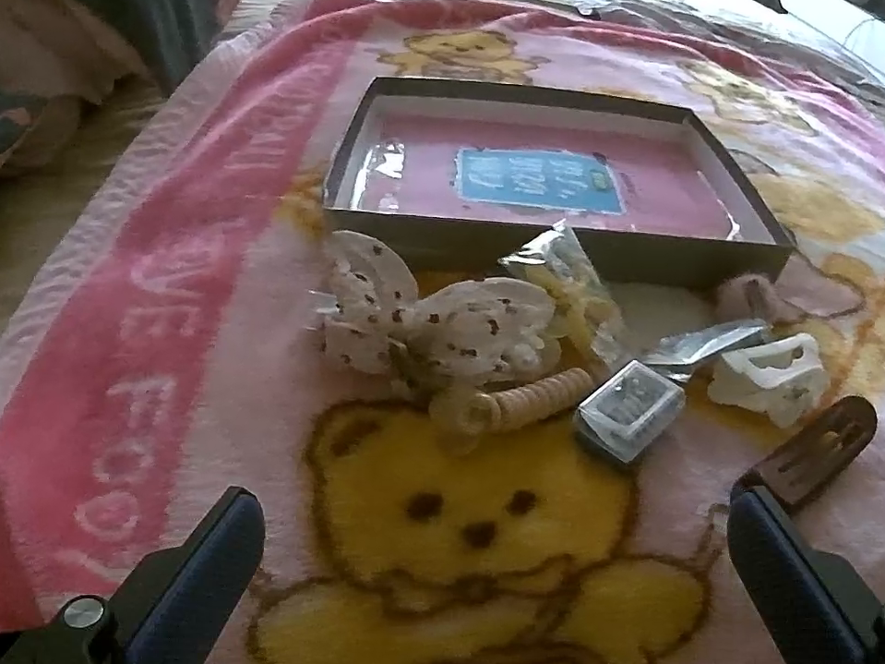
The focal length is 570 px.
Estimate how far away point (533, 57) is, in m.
0.64
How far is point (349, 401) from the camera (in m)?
0.26
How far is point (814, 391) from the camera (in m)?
0.29
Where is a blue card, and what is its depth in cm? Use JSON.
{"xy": [490, 175], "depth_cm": 41.7}
